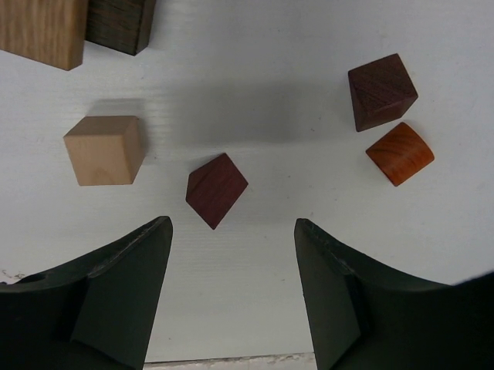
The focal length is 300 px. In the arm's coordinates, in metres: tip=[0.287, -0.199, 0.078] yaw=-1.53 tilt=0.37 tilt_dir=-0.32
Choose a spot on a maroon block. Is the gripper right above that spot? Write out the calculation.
Maroon block: pixel (216, 190)
Going straight down, the gripper lands at: (225, 177)
Offset right in the picture ≈ -0.006 m
Offset up in the picture ≈ -0.006 m
Picture right, in the arm's axes = (cos(yaw), sin(yaw)) = (cos(-1.53), sin(-1.53)) = (0.041, -0.999)
Picture up, in the arm's axes = (-sin(yaw), cos(yaw)) = (0.999, 0.041)
Move = offset right × picture right + offset up × picture up = -0.006 × (0.041, -0.999) + (-0.006) × (0.999, 0.041) = (-0.006, 0.006) m
Target = tip + move = (0.287, -0.199) + (-0.006, 0.006) = (0.281, -0.193) m
Length of the move = √((-0.006)² + 0.006²) = 0.008 m
Lined up (within 0.02 m)? 0.008 < 0.02, so yes
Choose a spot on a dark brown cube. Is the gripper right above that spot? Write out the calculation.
Dark brown cube: pixel (381, 90)
Going straight down, the gripper lands at: (225, 177)
Offset right in the picture ≈ 0.088 m
Offset up in the picture ≈ 0.052 m
Picture right, in the arm's axes = (cos(yaw), sin(yaw)) = (cos(-1.53), sin(-1.53)) = (0.041, -0.999)
Picture up, in the arm's axes = (-sin(yaw), cos(yaw)) = (0.999, 0.041)
Move = offset right × picture right + offset up × picture up = 0.088 × (0.041, -0.999) + 0.052 × (0.999, 0.041) = (0.056, -0.086) m
Target = tip + move = (0.287, -0.199) + (0.056, -0.086) = (0.343, -0.285) m
Length of the move = √(0.056² + (-0.086)²) = 0.103 m
Lined up (within 0.02 m)? 0.103 ≥ 0.02, so no
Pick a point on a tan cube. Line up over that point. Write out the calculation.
Tan cube: pixel (104, 151)
Going straight down, the gripper lands at: (225, 177)
Offset right in the picture ≈ -0.063 m
Offset up in the picture ≈ 0.029 m
Picture right, in the arm's axes = (cos(yaw), sin(yaw)) = (cos(-1.53), sin(-1.53)) = (0.041, -0.999)
Picture up, in the arm's axes = (-sin(yaw), cos(yaw)) = (0.999, 0.041)
Move = offset right × picture right + offset up × picture up = -0.063 × (0.041, -0.999) + 0.029 × (0.999, 0.041) = (0.026, 0.064) m
Target = tip + move = (0.287, -0.199) + (0.026, 0.064) = (0.313, -0.135) m
Length of the move = √(0.026² + 0.064²) = 0.069 m
Lined up before the move (within 0.02 m)? 0.069 ≥ 0.02, so no
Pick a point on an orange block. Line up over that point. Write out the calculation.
Orange block: pixel (399, 153)
Going straight down, the gripper lands at: (225, 177)
Offset right in the picture ≈ 0.111 m
Offset up in the picture ≈ 0.013 m
Picture right, in the arm's axes = (cos(yaw), sin(yaw)) = (cos(-1.53), sin(-1.53)) = (0.041, -0.999)
Picture up, in the arm's axes = (-sin(yaw), cos(yaw)) = (0.999, 0.041)
Move = offset right × picture right + offset up × picture up = 0.111 × (0.041, -0.999) + 0.013 × (0.999, 0.041) = (0.018, -0.110) m
Target = tip + move = (0.287, -0.199) + (0.018, -0.110) = (0.305, -0.309) m
Length of the move = √(0.018² + (-0.110)²) = 0.111 m
Lined up before the move (within 0.02 m)? 0.111 ≥ 0.02, so no
